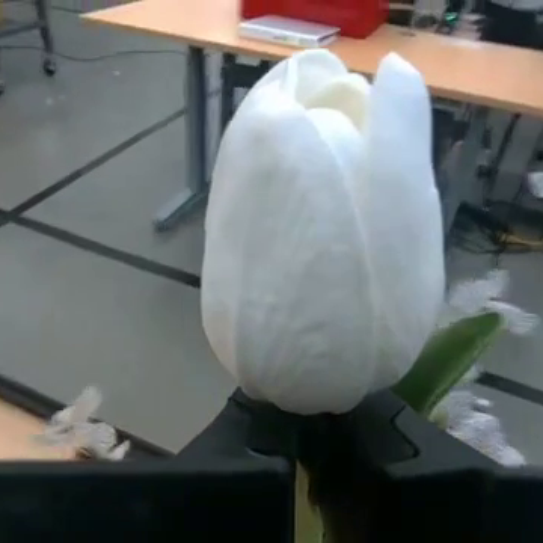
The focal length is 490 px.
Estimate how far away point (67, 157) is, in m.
2.640
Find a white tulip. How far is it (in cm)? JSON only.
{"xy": [325, 257], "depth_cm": 7.1}
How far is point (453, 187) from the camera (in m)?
2.018
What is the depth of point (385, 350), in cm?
7.5
